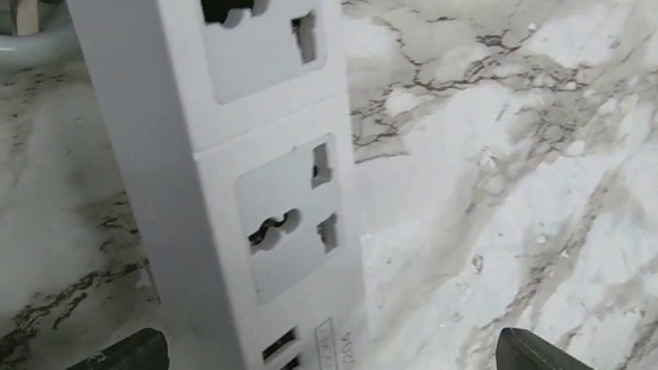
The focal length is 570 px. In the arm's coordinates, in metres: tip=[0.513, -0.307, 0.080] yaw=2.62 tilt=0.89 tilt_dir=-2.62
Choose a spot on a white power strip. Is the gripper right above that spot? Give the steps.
White power strip: pixel (207, 24)
Where the gripper would land: (318, 335)
Error right in the image ≈ -0.038 m
Error up in the image ≈ 0.069 m
Image right, in the arm's axes = (cos(yaw), sin(yaw)) = (cos(2.62), sin(2.62)) = (-0.867, 0.498)
Image up, in the arm's axes = (-sin(yaw), cos(yaw)) = (-0.498, -0.867)
Move = error right · image right + error up · image up = -0.038 · (-0.867, 0.498) + 0.069 · (-0.498, -0.867) = (-0.001, -0.079) m
New position = tip + move = (0.513, -0.307) + (-0.001, -0.079) = (0.512, -0.386) m
Length of the move = √((-0.001)² + (-0.079)²) = 0.079 m
Lined up (within 0.02 m)? 0.079 ≥ 0.02, so no
